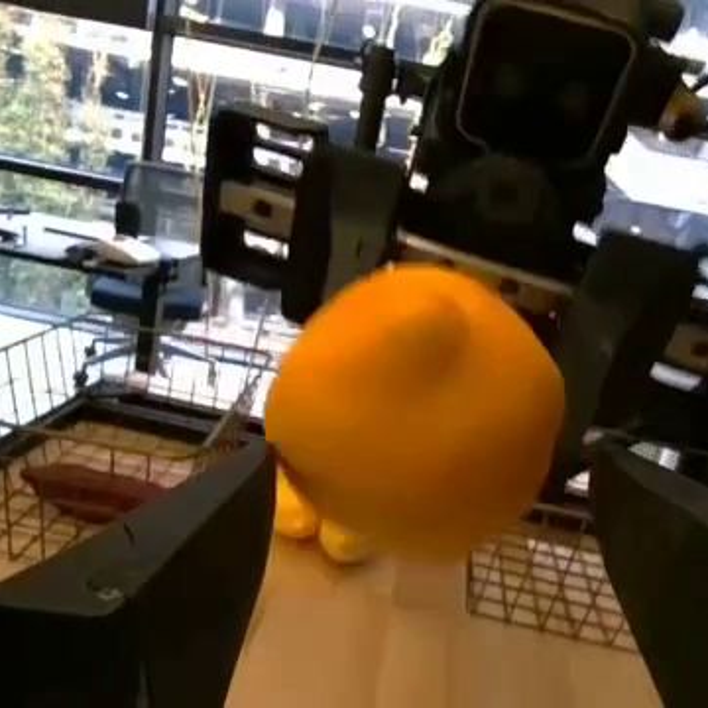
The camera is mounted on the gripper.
| wrist frame vert delta from the tool axis to the lemon near (x=415, y=421) (m) | 0.014 up |
| left/right shift for the lemon near (x=415, y=421) (m) | 0.005 left |
